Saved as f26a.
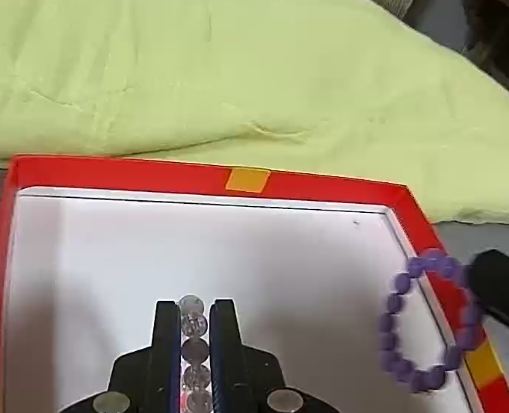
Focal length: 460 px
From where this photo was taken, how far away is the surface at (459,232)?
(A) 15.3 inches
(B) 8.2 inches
(A)
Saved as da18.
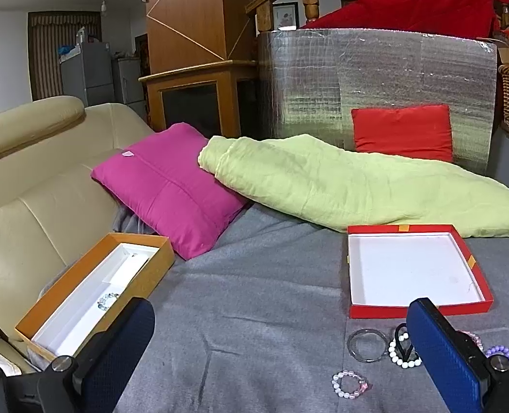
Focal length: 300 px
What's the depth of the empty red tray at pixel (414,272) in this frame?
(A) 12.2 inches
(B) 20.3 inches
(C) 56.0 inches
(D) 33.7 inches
(B)
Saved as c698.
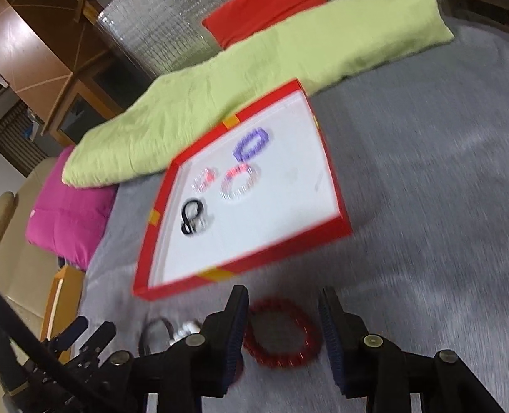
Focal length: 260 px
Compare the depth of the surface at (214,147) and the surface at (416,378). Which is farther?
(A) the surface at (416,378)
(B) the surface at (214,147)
(B)
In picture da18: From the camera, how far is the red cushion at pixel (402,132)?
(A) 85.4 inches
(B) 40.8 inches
(B)
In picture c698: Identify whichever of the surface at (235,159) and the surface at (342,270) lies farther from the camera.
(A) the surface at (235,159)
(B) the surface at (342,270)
(A)
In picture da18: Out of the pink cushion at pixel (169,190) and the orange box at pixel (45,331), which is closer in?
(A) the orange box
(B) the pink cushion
(A)
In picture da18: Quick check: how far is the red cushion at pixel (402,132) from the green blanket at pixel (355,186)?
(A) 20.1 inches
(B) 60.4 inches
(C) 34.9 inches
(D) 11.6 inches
(A)
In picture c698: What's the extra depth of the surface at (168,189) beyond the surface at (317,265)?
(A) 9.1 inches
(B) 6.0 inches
(A)
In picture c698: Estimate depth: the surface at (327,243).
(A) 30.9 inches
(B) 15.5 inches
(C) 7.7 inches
(C)
